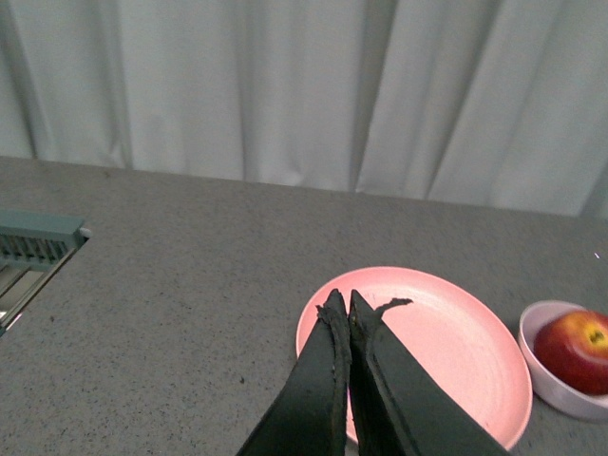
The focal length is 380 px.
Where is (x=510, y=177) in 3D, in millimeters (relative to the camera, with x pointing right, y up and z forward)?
(351, 96, 637)

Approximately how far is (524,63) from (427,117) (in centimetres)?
14.4

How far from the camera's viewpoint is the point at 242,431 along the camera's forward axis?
0.330 m

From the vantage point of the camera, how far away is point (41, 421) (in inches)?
12.98

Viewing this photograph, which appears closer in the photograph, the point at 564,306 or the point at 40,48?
the point at 564,306

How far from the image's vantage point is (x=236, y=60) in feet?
1.880

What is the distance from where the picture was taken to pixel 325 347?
0.251 ft

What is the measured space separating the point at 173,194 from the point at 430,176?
44.2cm

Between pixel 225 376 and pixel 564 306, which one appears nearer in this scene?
pixel 225 376

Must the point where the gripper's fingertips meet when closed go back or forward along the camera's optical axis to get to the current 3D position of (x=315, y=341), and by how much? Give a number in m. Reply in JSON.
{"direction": "back", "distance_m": 0.024}

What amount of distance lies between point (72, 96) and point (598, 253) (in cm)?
88.7

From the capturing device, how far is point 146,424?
1.087 feet

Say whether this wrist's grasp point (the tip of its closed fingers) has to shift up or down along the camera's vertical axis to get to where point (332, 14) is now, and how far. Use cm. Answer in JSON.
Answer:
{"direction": "up", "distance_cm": 31.9}

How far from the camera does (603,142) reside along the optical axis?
1.917 feet

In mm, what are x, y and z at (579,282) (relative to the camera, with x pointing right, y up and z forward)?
(384, -68, 521)

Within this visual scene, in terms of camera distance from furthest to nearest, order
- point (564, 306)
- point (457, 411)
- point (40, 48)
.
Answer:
1. point (40, 48)
2. point (564, 306)
3. point (457, 411)

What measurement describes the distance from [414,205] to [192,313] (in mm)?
413

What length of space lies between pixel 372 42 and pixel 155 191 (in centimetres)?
42.0

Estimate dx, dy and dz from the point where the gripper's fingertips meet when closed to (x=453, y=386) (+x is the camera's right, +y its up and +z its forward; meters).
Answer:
(0.138, -0.132, 0.269)

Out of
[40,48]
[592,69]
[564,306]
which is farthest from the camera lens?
[40,48]

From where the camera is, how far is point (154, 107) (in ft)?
2.066

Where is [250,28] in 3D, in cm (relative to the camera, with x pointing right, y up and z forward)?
(-7.8, 30.1, 55.3)

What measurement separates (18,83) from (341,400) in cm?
81.4

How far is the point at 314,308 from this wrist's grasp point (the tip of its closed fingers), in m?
0.320

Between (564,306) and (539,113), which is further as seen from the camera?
(539,113)

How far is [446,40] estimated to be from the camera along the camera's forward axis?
52.5 centimetres

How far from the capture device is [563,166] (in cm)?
61.3
